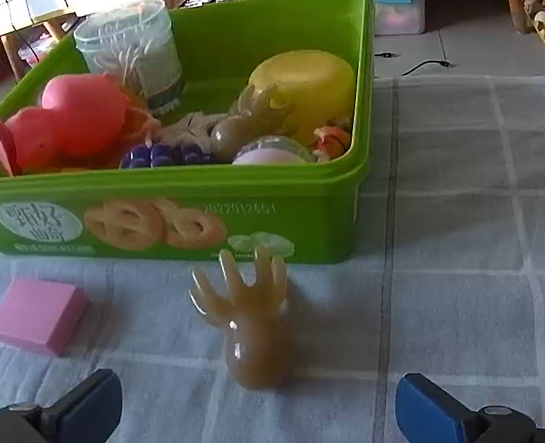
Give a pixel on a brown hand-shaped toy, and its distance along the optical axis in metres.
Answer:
[252,327], 0.202 metres

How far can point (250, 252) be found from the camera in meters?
0.255

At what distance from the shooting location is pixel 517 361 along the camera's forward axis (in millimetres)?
195

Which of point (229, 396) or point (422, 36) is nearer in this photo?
point (229, 396)

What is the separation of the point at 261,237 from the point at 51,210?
0.113m

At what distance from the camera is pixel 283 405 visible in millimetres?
204

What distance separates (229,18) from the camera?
1.198 ft

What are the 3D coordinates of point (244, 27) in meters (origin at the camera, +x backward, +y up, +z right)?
(-0.368, 0.146, -0.020)

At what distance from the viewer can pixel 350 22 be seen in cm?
34.8

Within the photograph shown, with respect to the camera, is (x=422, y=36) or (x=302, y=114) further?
(x=422, y=36)

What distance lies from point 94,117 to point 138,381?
0.523 ft

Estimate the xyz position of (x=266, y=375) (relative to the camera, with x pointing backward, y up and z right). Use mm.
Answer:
(-203, -62, -2)

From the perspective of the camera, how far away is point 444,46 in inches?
39.95

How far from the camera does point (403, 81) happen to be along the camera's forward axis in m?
0.357

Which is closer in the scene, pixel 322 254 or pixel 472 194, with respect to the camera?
pixel 322 254

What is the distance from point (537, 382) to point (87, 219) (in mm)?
228

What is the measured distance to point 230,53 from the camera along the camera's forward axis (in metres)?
0.383

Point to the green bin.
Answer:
(323,223)

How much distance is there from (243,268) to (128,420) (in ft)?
0.310
